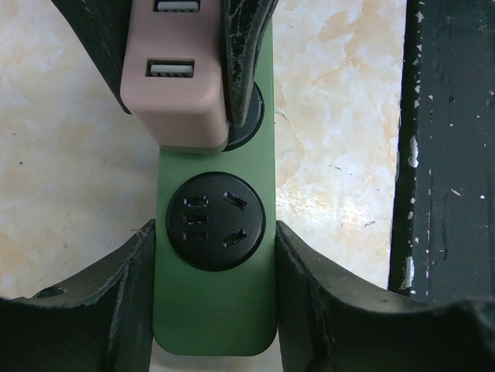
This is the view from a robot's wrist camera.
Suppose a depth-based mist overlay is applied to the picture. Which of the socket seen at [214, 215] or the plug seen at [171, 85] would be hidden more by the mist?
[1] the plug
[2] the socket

[2]

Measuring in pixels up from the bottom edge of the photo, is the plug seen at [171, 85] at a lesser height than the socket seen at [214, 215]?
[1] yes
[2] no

[2]

